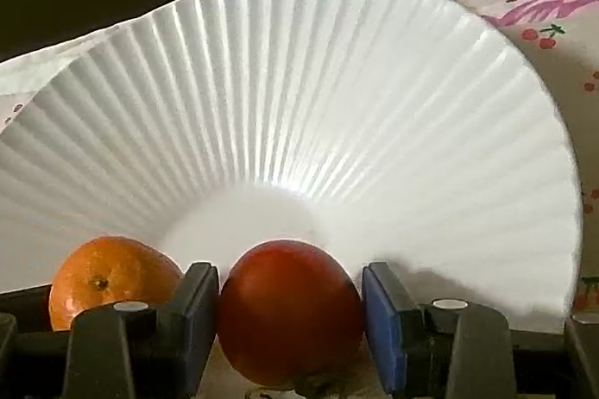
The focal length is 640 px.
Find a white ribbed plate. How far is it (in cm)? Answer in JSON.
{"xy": [358, 116], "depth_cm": 21.2}
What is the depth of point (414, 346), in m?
0.098
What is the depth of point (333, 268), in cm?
14.1
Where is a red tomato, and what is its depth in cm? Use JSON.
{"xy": [291, 323], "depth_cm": 13.0}
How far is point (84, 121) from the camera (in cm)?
24.2
